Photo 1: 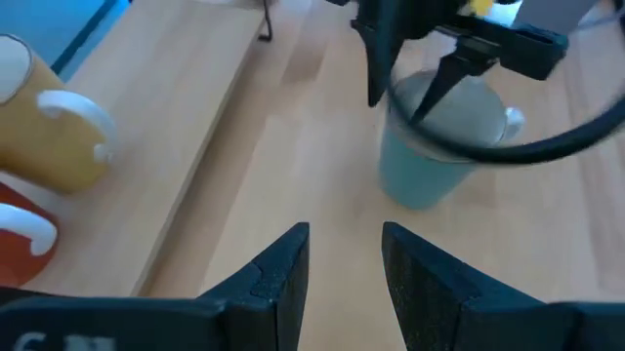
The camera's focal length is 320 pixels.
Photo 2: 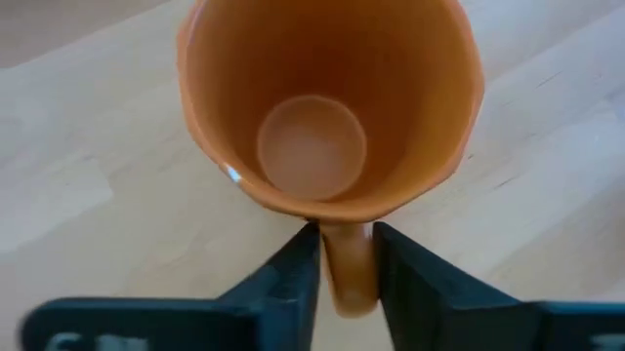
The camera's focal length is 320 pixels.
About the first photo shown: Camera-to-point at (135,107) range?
Approximately 379 mm
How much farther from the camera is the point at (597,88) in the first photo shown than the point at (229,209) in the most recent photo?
246 mm
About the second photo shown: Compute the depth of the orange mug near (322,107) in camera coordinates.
Approximately 168 mm
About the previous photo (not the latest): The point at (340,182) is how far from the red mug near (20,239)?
Approximately 294 mm
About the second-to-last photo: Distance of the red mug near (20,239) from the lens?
Approximately 248 mm
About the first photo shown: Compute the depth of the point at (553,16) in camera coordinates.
Approximately 428 mm
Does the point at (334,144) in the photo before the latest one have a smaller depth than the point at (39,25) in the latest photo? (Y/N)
N
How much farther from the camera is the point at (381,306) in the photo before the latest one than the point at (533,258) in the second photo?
122 mm
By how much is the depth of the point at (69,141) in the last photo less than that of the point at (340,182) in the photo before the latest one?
190 mm
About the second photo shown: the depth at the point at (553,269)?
Approximately 189 mm
